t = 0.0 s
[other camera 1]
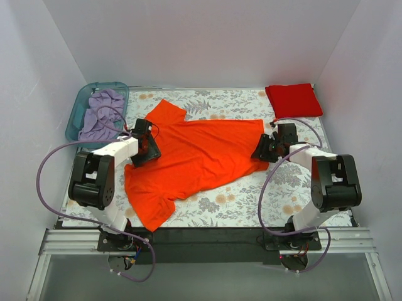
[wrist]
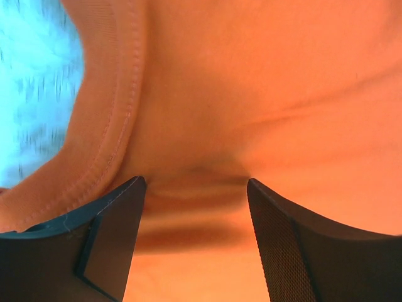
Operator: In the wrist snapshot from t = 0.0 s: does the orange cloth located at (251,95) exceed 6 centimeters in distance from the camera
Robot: Yes.
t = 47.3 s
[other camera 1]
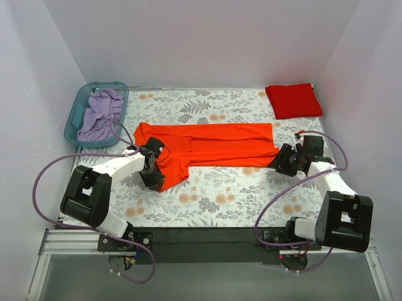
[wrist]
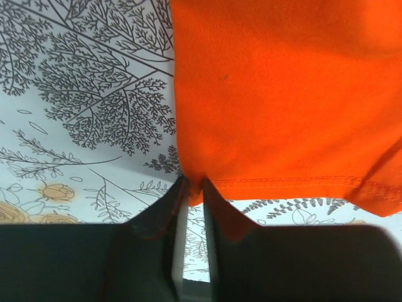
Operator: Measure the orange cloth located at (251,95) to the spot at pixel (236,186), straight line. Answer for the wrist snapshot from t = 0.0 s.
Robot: 5.7 centimeters.
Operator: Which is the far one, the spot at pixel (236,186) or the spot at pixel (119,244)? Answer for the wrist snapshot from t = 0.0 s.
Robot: The spot at pixel (236,186).
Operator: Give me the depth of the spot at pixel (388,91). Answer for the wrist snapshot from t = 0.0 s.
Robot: 13.7 centimeters.
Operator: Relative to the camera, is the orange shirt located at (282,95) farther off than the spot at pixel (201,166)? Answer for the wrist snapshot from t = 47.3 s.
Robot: No.
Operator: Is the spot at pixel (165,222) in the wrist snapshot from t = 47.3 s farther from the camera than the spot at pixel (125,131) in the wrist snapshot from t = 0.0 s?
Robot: No.
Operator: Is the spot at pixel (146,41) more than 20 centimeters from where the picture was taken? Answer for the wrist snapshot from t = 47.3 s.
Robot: No.
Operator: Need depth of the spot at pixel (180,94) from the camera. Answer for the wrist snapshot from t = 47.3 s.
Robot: 10.7 centimeters.
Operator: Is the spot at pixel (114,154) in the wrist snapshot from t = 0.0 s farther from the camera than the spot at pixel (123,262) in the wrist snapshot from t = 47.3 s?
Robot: Yes.
